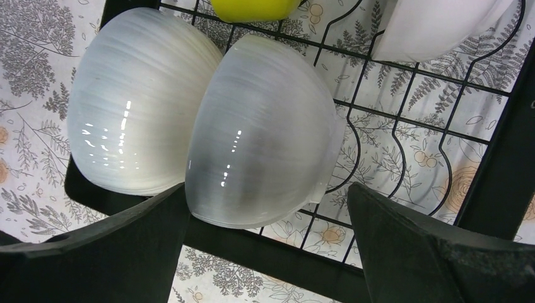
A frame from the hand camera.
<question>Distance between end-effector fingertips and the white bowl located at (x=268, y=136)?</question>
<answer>4.0 cm</answer>
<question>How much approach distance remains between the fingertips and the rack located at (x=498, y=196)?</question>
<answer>1.0 cm</answer>
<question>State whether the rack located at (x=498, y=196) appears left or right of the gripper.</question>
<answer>right</answer>
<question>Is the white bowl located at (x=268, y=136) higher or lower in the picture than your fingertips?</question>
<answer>higher</answer>
